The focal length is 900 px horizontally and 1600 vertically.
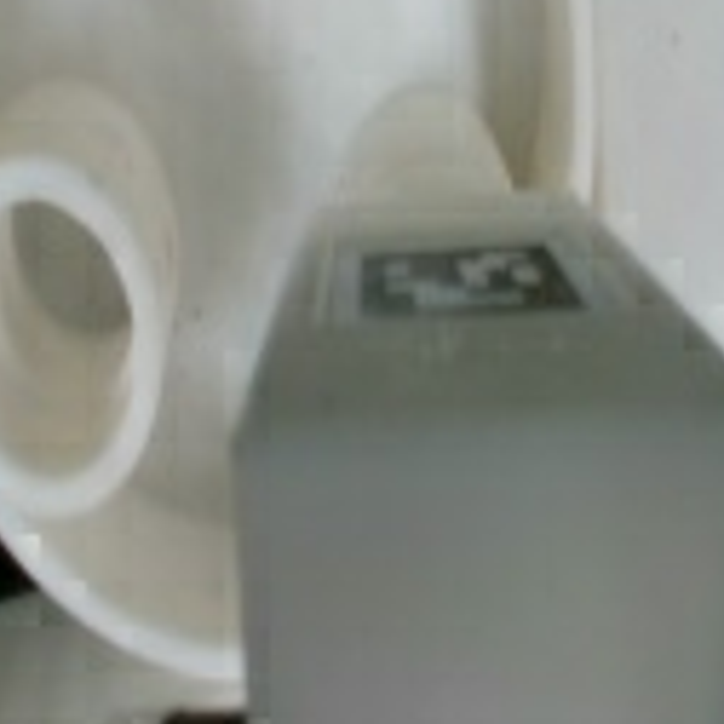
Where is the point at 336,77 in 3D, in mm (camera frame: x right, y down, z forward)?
(-4, -26, 144)

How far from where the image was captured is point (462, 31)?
14.3 cm

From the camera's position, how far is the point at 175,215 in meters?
0.15

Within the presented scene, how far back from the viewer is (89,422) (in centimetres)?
14.4

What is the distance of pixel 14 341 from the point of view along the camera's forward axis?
0.477ft

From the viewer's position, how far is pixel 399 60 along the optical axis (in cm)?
14.4

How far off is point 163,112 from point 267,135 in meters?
0.02

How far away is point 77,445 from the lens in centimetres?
14.2

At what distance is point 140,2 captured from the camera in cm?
14.1

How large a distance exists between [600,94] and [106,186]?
2.80 inches

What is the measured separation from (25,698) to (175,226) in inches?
2.16

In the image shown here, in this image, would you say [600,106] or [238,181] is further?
[238,181]

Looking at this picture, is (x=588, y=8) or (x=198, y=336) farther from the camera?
(x=198, y=336)

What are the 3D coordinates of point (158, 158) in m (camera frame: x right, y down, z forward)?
(-0.032, -0.018, 0.147)

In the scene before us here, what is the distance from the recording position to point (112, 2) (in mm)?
141

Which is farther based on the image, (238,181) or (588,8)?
(238,181)

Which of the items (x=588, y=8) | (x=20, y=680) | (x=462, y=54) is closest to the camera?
(x=588, y=8)

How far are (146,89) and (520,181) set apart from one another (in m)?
0.06

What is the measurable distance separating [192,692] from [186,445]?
23mm

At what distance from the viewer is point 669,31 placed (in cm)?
12.3

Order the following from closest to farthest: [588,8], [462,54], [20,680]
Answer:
1. [588,8]
2. [462,54]
3. [20,680]

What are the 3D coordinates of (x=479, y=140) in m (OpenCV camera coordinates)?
(0.018, -0.019, 0.140)

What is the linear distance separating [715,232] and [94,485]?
9.5 cm
